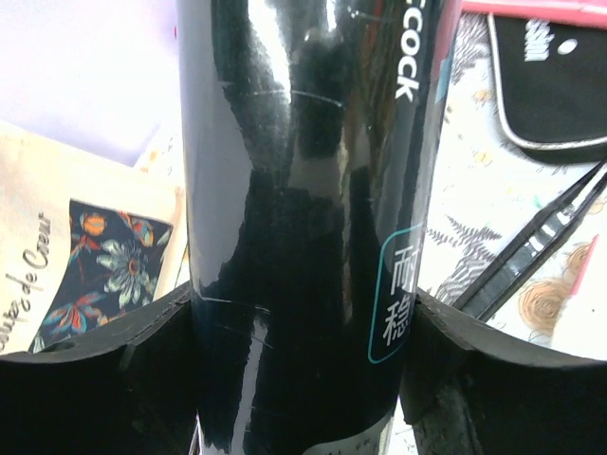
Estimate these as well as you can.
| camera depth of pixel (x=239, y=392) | 3.4 inches |
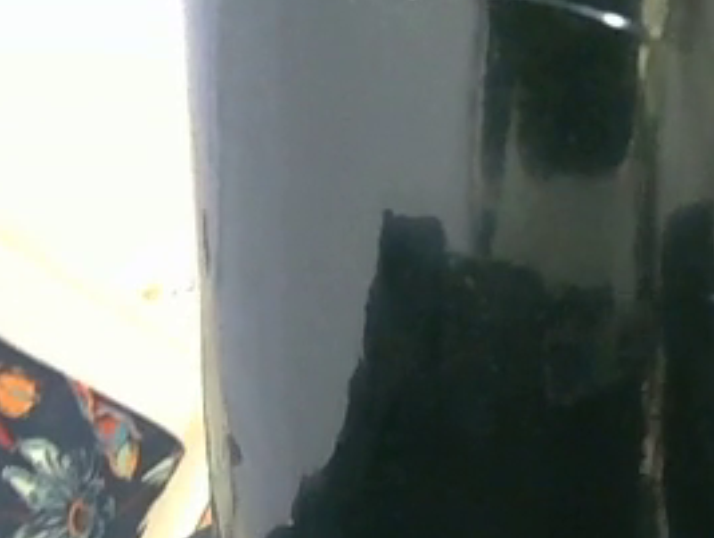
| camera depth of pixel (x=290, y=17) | 2.9 inches |
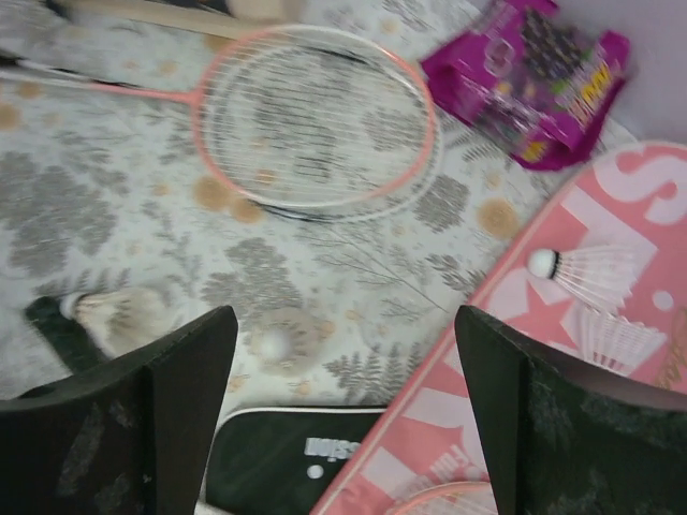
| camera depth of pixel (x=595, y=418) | 2.6 inches |
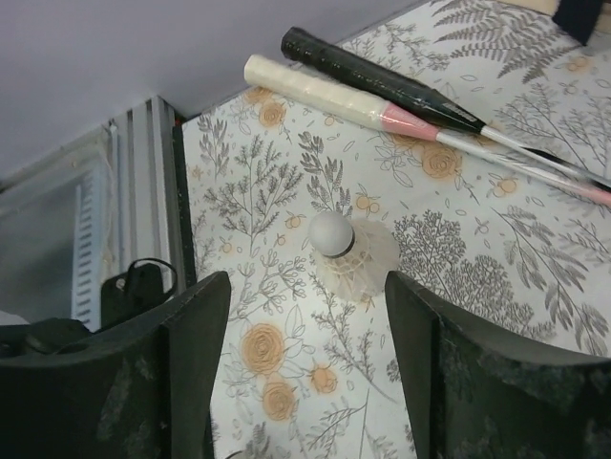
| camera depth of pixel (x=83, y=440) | 2.4 inches |
